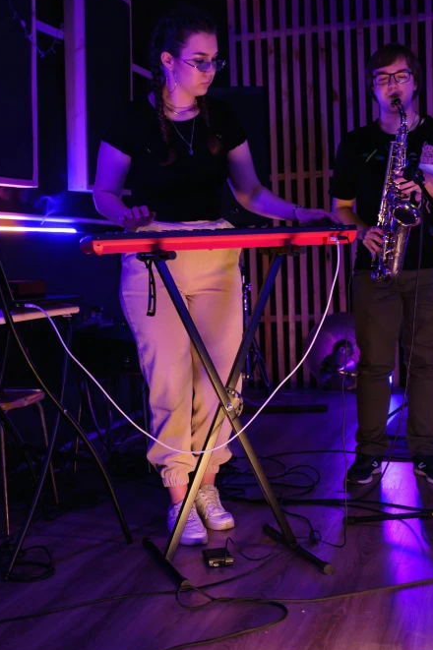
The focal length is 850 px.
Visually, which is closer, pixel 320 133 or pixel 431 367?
pixel 431 367

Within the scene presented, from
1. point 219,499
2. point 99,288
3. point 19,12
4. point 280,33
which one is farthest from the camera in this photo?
point 280,33

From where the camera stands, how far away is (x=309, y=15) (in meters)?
7.03

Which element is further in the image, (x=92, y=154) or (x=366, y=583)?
(x=92, y=154)

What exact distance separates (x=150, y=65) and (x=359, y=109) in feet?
14.2

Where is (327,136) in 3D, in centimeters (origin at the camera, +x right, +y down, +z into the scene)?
(93, -159, 711)

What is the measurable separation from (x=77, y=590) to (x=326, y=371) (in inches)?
167

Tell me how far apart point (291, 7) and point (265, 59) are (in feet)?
1.57

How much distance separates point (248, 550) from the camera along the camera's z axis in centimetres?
309

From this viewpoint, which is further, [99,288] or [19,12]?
[99,288]

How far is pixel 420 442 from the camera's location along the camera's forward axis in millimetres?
3964

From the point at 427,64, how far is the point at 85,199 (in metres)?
3.33

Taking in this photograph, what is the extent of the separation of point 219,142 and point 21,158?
1.62 metres

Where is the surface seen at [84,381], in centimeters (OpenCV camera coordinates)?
(-78, 33, 500)

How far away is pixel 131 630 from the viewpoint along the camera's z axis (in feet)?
7.99

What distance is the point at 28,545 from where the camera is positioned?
3275 millimetres

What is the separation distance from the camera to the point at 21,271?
180 inches

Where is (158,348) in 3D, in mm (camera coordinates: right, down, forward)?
(-207, 85, 3054)

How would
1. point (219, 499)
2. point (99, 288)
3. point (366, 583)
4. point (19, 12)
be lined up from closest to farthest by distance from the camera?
point (366, 583), point (219, 499), point (19, 12), point (99, 288)

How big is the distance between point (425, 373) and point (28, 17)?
108 inches

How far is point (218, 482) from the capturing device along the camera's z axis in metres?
4.07

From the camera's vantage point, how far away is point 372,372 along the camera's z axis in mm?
3917

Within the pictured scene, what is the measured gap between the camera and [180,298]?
2.82 meters
